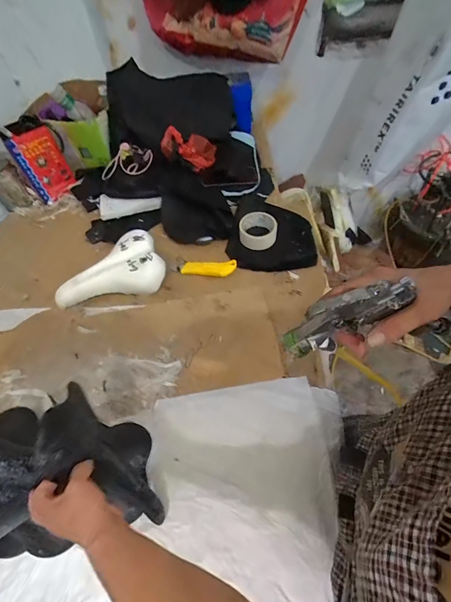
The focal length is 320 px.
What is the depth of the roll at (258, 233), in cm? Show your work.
Opposite edges: (258, 211), (258, 251)
Actual size ≈ 9.9 cm
Size in pixels = 251 − 211 = 40 px
Distance = focal length × actual size ÷ size in pixels = 320 × 9.9 ÷ 40 = 79.2 cm
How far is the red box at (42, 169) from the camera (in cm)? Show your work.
Opposite edges: (3, 127), (51, 204)
Actual size ≈ 25.4 cm
Size in pixels = √((51 − 3)² + (204 − 127)²) = 91 px
Distance = focal length × actual size ÷ size in pixels = 320 × 25.4 ÷ 91 = 89.3 cm
